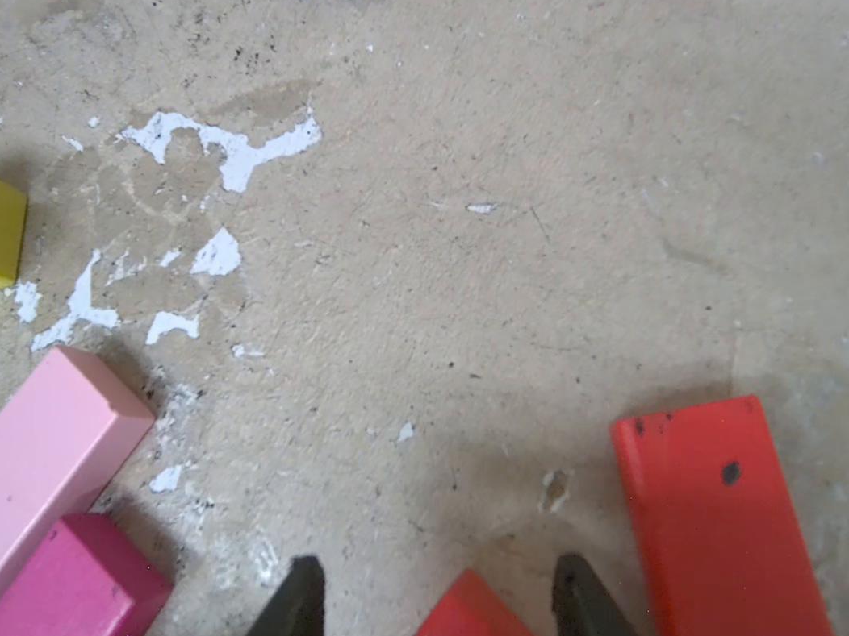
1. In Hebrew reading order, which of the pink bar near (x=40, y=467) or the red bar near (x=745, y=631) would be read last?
the pink bar
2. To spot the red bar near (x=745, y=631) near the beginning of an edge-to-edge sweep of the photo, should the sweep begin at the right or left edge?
right
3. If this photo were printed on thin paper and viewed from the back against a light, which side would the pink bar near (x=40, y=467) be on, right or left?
right
